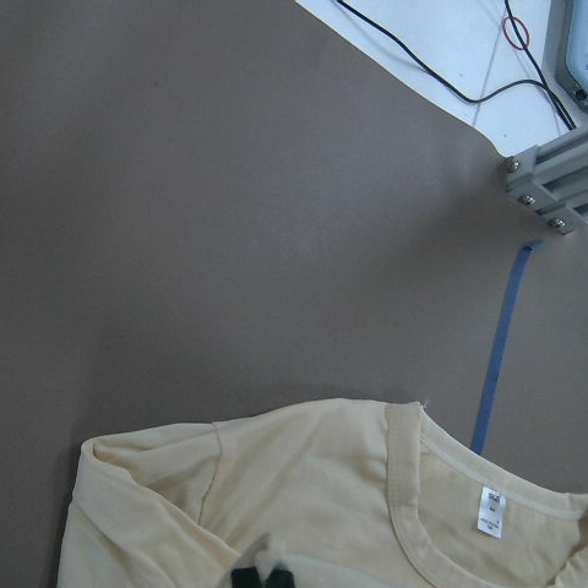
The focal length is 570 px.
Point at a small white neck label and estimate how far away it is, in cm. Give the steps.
Position in the image: (493, 501)
Opposite edges: (489, 534), (494, 491)
Size in pixels = sqrt((494 - 489)^2 + (534 - 491)^2) = 43 px
True size: about 2.6 cm
Distance from the camera = focal length * true size / size in pixels = 570 * 2.6 / 43 = 34.5 cm
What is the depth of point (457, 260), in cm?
38.7
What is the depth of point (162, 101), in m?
0.322
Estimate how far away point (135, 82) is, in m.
0.318
